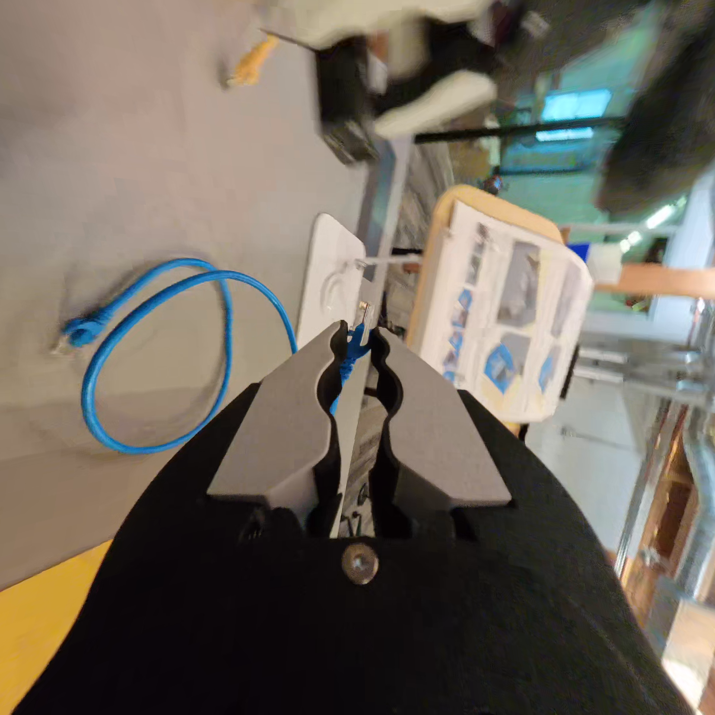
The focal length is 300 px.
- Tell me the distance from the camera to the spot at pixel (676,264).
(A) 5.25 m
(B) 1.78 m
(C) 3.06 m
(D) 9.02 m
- C
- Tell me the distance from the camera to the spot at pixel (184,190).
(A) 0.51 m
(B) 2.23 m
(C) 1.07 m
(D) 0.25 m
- D
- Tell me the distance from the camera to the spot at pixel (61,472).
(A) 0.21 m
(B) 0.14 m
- A
